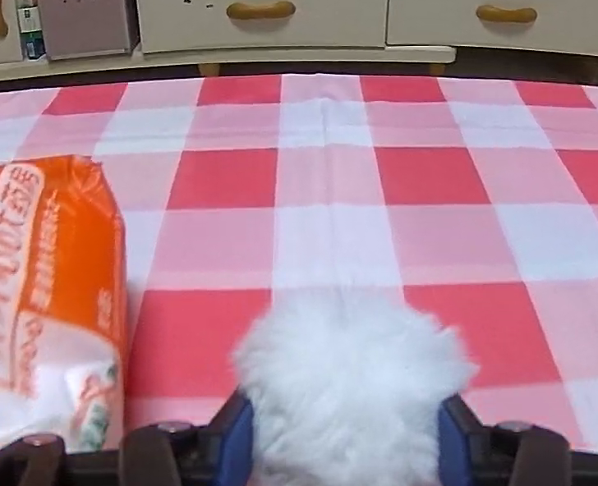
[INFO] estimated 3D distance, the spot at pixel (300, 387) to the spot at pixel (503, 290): 130 mm
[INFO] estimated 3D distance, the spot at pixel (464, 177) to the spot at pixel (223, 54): 1007 mm
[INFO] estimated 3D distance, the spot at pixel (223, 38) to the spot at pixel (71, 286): 1114 mm
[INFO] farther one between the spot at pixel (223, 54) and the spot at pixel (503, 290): the spot at pixel (223, 54)
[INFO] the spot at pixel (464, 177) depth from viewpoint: 292 mm
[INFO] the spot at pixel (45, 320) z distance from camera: 144 mm
